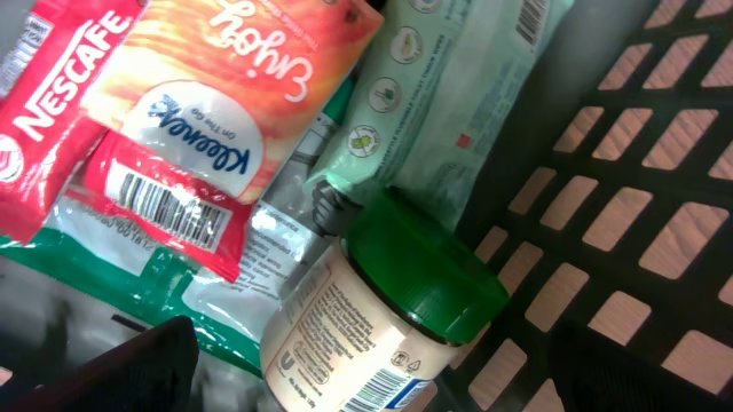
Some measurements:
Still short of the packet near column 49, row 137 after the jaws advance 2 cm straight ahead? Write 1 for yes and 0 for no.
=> 1
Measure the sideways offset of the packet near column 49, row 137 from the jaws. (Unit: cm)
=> 9.3 left
